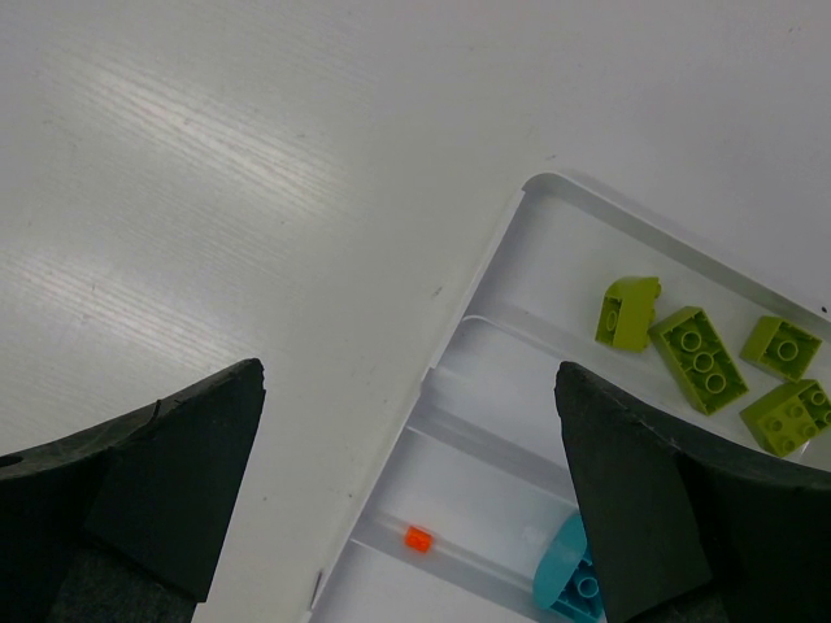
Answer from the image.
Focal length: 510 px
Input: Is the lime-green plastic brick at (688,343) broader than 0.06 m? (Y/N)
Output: N
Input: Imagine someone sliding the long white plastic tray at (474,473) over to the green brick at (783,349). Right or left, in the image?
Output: right
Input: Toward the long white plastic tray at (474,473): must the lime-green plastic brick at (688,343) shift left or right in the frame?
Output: left
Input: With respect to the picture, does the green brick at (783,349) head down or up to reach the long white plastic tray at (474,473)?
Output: down
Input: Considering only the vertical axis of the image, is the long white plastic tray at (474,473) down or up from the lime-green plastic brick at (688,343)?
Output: down
